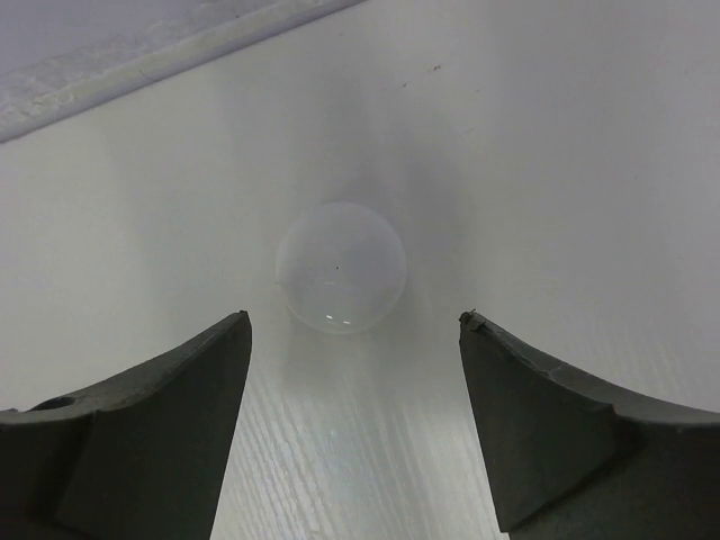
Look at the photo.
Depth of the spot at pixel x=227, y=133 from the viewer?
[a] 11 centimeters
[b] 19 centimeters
b
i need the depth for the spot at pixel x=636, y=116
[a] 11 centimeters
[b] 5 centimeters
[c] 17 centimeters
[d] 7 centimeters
c
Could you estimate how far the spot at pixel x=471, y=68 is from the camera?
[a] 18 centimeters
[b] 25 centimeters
a
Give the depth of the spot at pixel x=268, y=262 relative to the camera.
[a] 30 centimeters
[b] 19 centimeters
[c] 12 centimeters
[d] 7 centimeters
b
